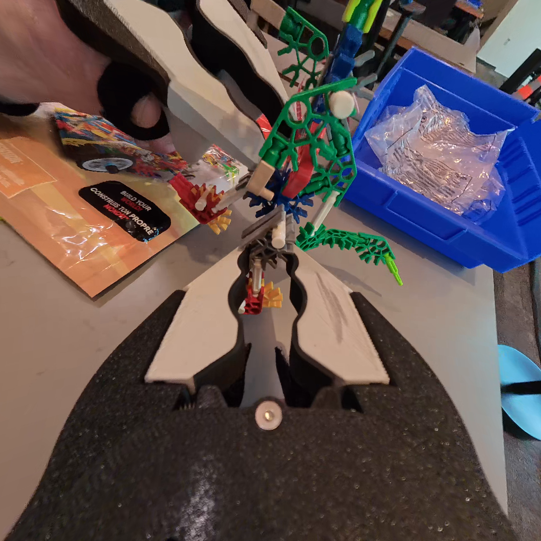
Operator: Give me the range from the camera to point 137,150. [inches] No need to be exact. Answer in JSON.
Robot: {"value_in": 9}
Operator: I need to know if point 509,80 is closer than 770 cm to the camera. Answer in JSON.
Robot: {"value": true}
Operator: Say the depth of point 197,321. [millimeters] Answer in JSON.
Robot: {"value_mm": 80}
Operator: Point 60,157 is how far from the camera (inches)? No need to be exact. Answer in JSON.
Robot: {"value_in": 8}
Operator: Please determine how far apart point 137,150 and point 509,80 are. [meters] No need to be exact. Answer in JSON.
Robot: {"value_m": 5.93}
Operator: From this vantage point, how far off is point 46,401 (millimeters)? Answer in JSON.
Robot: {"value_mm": 124}
